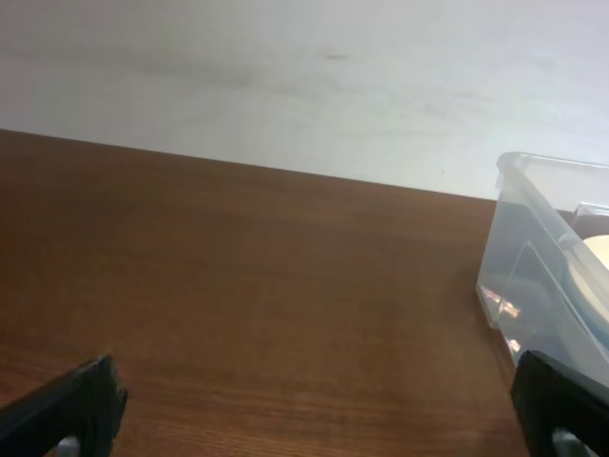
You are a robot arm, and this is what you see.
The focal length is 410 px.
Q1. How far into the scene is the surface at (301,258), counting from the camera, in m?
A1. ~0.434 meters

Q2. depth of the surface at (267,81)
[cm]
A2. ~56.7 centimeters

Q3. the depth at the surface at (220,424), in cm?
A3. ~26.6 centimeters

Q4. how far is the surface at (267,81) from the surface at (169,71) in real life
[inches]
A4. ~5.4 inches

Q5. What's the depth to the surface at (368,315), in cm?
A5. ~36.8 centimeters

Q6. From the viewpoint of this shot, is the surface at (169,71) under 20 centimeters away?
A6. No

